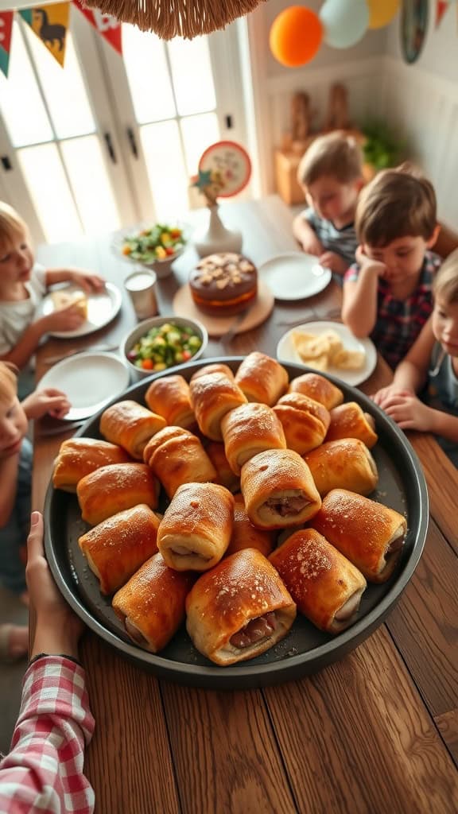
How far apart, point to point, are the chocolate cake near (x=223, y=283) and the small bowl of salad near (x=164, y=344)? -> Estimated: 0.22 m.
Does the orange balloon near (x=296, y=36) appear deeper in the image than the surface at (x=378, y=137)? -> no
The orange balloon near (x=296, y=36) is how far from the white ceramic plate near (x=347, y=341)? -> They're about 1.29 m apart.
What's the camera's distance to the white ceramic plate near (x=347, y=341)? -> Around 1.43 m.
Depth of the surface at (x=403, y=182) from the viewer? -> 1.47 m, roughly.
How far off is the small bowl of salad near (x=164, y=344) from whoever took this picture? -> About 1.41 m from the camera.
